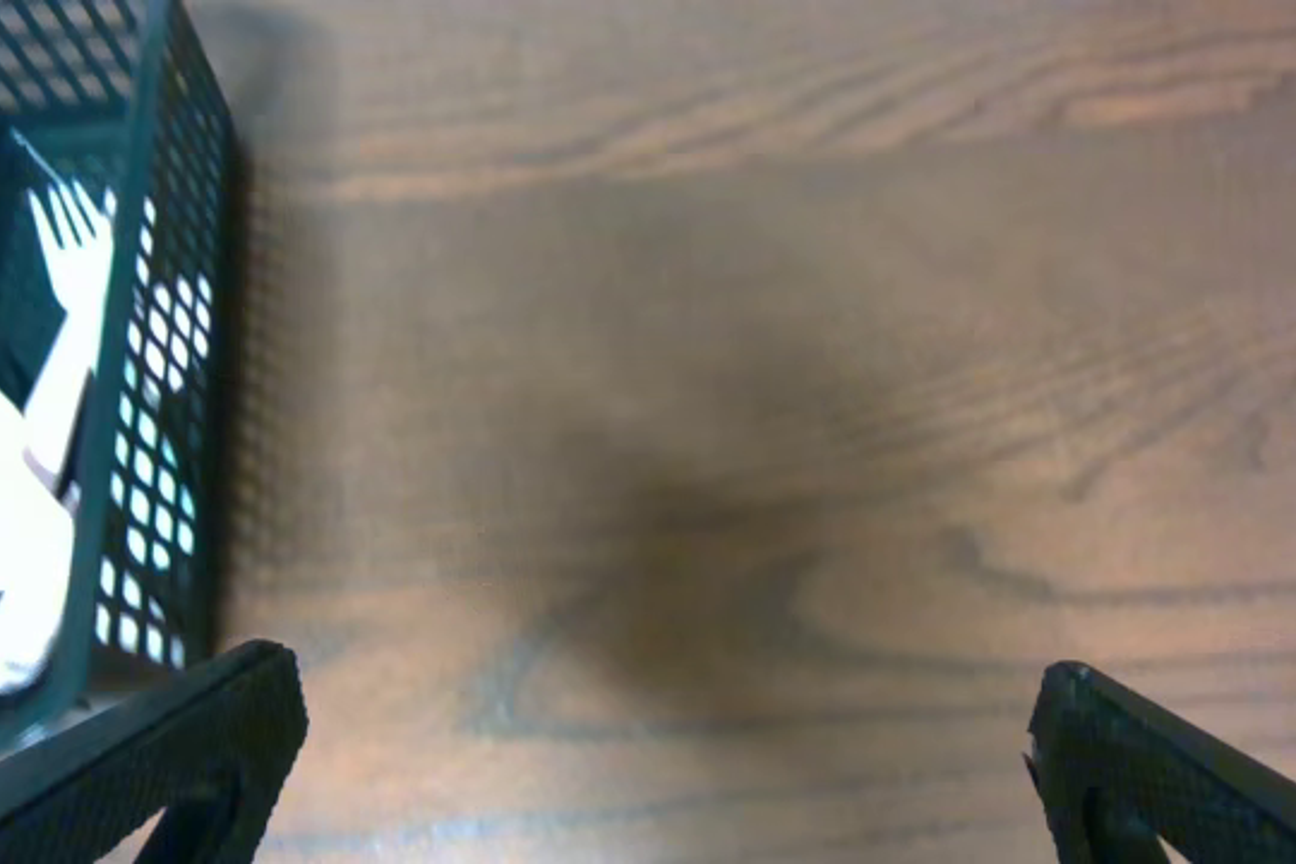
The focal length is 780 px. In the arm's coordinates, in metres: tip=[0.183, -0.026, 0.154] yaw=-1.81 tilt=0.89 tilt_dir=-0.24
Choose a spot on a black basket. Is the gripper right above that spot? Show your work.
Black basket: at (61, 87)
Where the gripper would land: (655, 774)
Offset right in the picture ≈ -0.258 m
Offset up in the picture ≈ 0.263 m
Picture right, in the arm's axes = (cos(yaw), sin(yaw)) = (cos(-1.81), sin(-1.81)) = (-0.237, -0.972)
Picture up, in the arm's axes = (-sin(yaw), cos(yaw)) = (0.972, -0.237)
Move = offset right * picture right + offset up * picture up = -0.258 * (-0.237, -0.972) + 0.263 * (0.972, -0.237) = (0.317, 0.188) m
New position = tip + move = (0.183, -0.026) + (0.317, 0.188) = (0.500, 0.162) m
Length of the move = sqrt(0.317^2 + 0.188^2) = 0.369 m
Lined up (within 0.02 m)? 0.369 >= 0.02, so no
